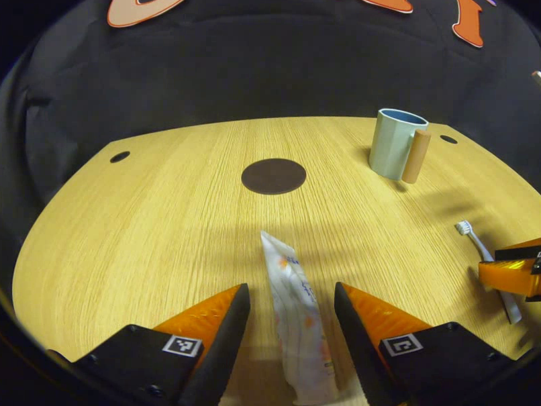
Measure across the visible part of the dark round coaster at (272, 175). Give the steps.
True size ≈ 9.9 cm
Edges: (241, 176), (306, 176)
Size in pixels = 306 − 241 = 65 px
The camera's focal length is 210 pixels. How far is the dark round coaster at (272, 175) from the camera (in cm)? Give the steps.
Depth = focal length × true size / size in pixels = 210 × 9.9 / 65 = 32.0 cm
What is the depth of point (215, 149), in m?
0.39
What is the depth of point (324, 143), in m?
0.42
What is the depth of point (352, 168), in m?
0.34
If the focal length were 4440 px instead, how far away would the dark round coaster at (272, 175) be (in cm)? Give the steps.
Depth = focal length × true size / size in pixels = 4440 × 9.9 / 65 = 676.2 cm
